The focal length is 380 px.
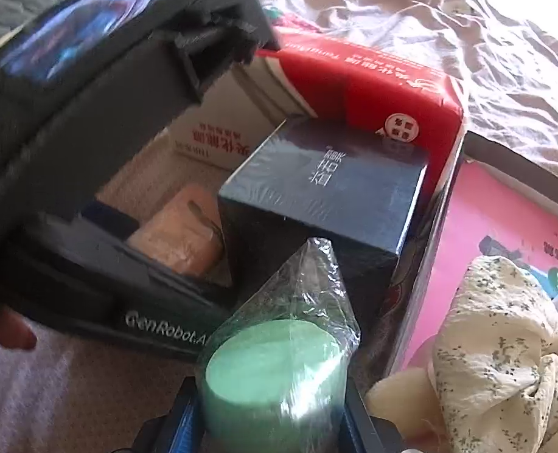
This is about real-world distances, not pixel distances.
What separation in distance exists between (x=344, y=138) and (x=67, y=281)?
142 millimetres

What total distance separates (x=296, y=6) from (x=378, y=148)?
0.40 metres

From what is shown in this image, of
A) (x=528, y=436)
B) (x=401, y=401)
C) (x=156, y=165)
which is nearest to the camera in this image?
(x=528, y=436)

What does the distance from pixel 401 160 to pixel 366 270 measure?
0.06 metres

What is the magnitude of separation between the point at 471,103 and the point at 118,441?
0.39m

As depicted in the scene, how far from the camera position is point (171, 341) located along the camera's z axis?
9.6 centimetres

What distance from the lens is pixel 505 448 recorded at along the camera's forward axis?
73 millimetres

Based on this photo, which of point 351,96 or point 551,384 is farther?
point 351,96

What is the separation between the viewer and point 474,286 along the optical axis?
0.10m

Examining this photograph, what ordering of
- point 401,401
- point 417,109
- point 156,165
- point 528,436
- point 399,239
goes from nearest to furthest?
1. point 528,436
2. point 401,401
3. point 399,239
4. point 417,109
5. point 156,165

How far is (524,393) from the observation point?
0.08m

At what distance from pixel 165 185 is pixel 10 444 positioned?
178 millimetres

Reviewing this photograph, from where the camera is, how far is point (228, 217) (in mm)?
149

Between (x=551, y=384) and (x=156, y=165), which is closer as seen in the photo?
(x=551, y=384)

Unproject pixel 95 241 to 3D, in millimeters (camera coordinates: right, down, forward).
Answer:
(-36, 2, 67)

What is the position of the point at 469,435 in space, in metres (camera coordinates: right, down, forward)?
(0.052, 0.054, 0.080)

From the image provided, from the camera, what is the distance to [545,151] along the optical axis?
265mm

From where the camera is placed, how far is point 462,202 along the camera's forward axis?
0.716 feet

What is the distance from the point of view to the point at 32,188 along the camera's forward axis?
49 millimetres

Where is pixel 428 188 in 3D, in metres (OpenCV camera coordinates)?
(0.077, -0.021, 0.184)

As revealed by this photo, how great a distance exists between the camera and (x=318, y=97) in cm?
18.4

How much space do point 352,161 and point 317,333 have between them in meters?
0.08

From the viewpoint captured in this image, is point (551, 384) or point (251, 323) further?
point (251, 323)
